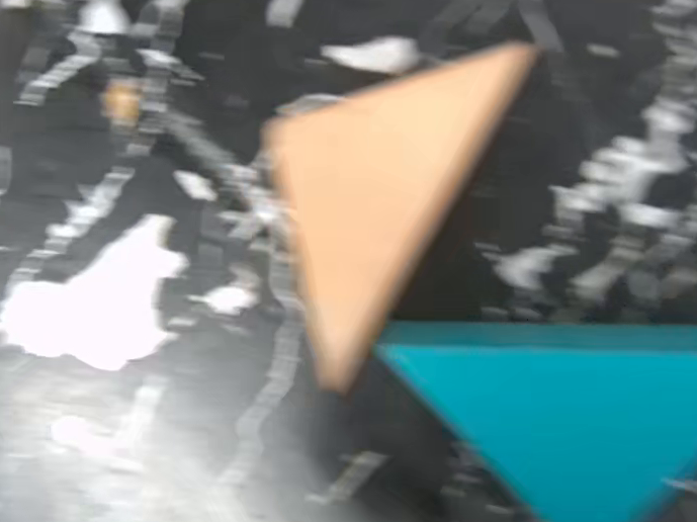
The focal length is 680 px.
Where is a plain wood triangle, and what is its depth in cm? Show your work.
Position in the image: (375, 160)
Opposite edges: (268, 125), (441, 223)
Apparent size = √((441 - 268)² + (223 - 125)²) = 199 px
Physical size ≈ 3.0 cm
Depth = focal length · physical size / apparent size = 680 · 3.0 / 199 = 10.3 cm
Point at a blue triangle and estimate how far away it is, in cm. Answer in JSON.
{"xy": [598, 413], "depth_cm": 9.7}
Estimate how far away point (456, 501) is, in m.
0.130
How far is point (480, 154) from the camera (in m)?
0.130
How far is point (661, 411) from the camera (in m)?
0.096
